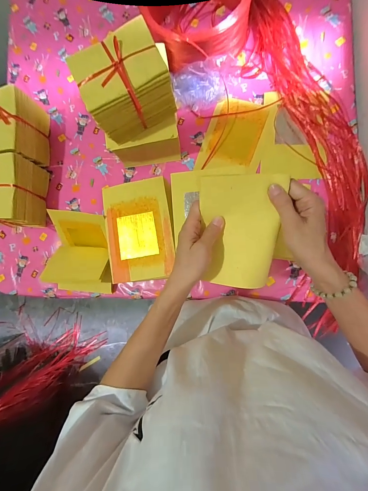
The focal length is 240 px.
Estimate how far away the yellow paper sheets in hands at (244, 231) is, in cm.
33.3
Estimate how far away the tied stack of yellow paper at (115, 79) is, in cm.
48.4
